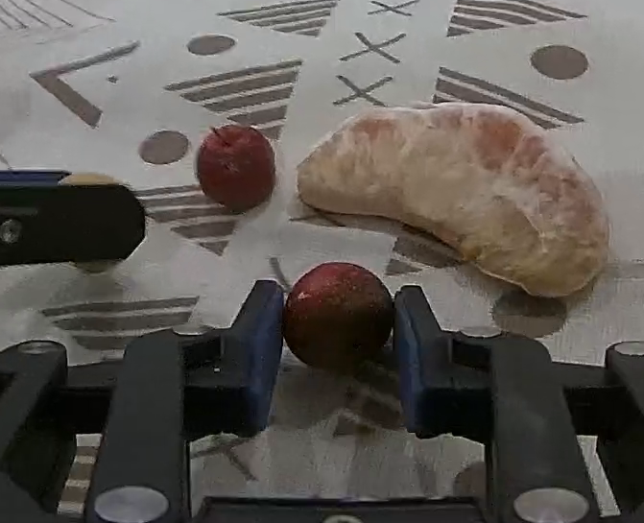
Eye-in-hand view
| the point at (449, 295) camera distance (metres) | 0.182 |
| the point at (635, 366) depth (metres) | 0.086 |
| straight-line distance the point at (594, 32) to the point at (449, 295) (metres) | 0.117 |
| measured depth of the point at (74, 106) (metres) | 0.255 |
